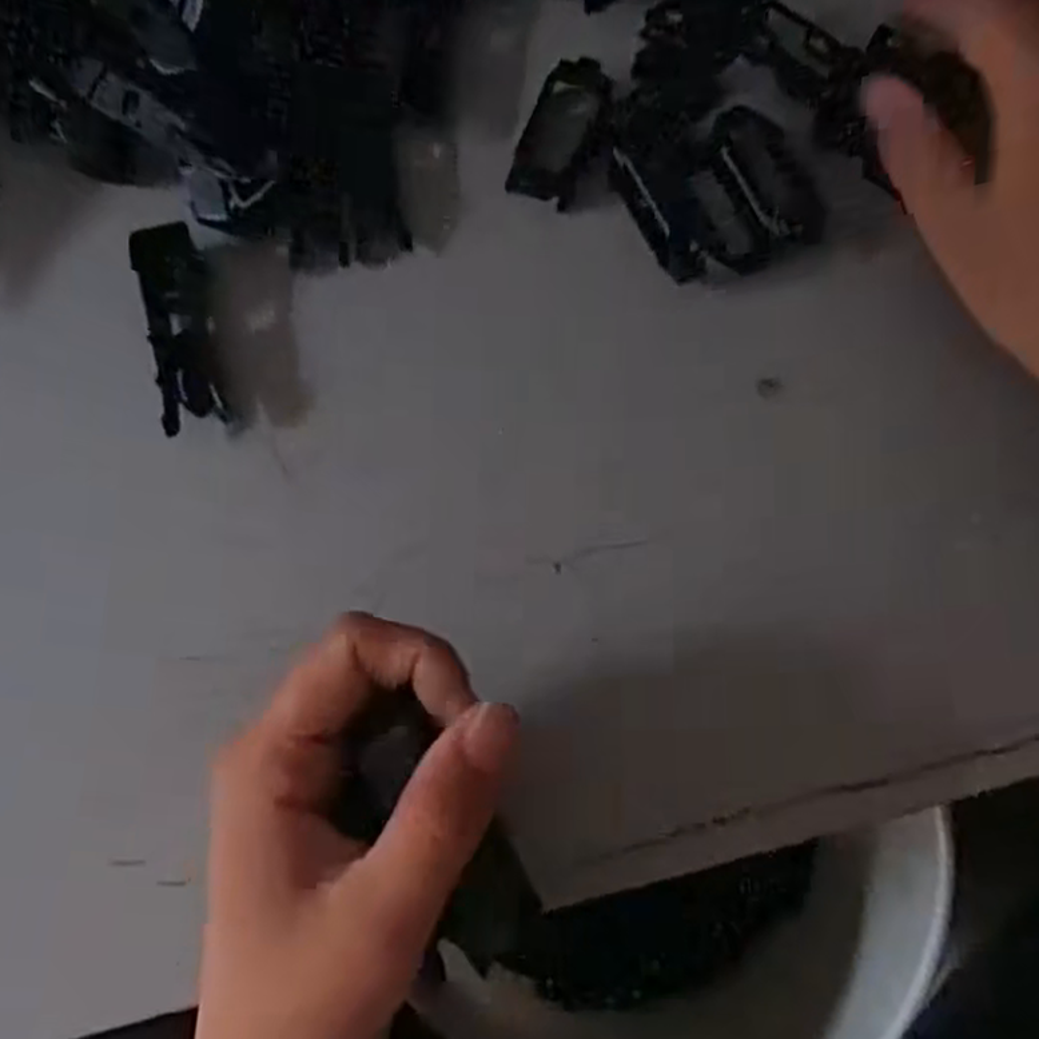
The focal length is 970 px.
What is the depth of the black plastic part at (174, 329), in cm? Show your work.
Opposite edges: (163, 224), (201, 418)
True size ≈ 6.2 cm
Apparent size = √((201 - 163)² + (418 - 224)²) = 198 px
Distance = focal length · true size / apparent size = 970 · 6.2 / 198 = 30.4 cm
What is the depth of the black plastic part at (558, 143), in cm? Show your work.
Opposite edges: (594, 59), (534, 198)
True size ≈ 5.0 cm
Apparent size = √((594 - 534)² + (198 - 59)²) = 151 px
Distance = focal length · true size / apparent size = 970 · 5.0 / 151 = 32.1 cm
